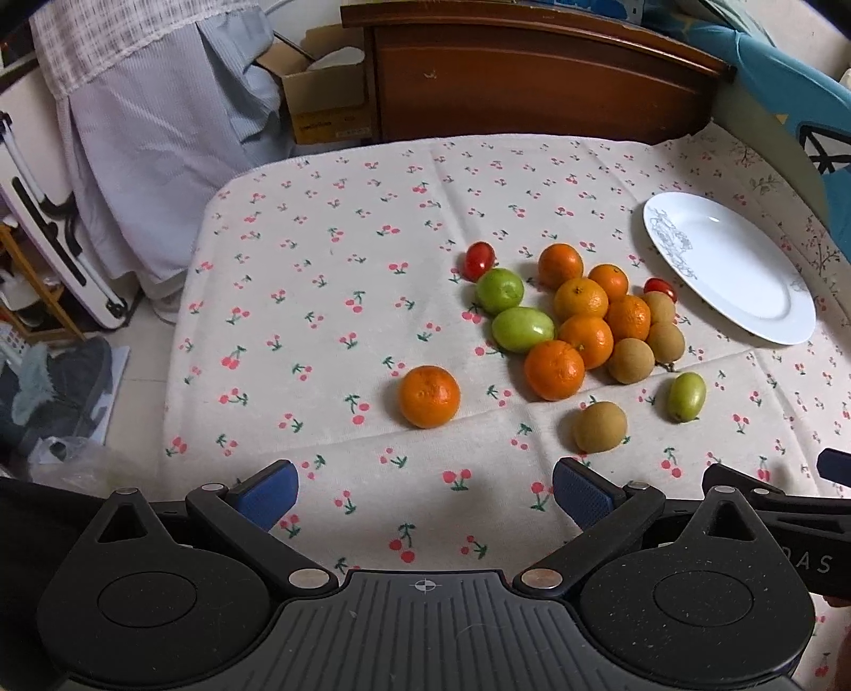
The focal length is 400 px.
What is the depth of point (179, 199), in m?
0.478
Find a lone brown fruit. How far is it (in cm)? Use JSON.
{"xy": [600, 427], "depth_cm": 18.4}
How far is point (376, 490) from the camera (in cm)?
18.6
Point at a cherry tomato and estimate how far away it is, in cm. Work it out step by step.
Position in the image: (478, 259)
Edges: (462, 275), (491, 246)
Apparent size = √((491 − 462)² + (275 − 246)²) = 41 px
Physical size ≈ 2.8 cm
Distance from the camera = focal length × physical size ÷ apparent size = 400 × 2.8 ÷ 41 = 27.3 cm
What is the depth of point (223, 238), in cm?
29.7
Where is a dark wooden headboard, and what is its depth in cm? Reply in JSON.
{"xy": [531, 80], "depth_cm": 36.6}
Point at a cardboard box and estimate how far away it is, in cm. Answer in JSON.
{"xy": [325, 101], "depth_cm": 48.4}
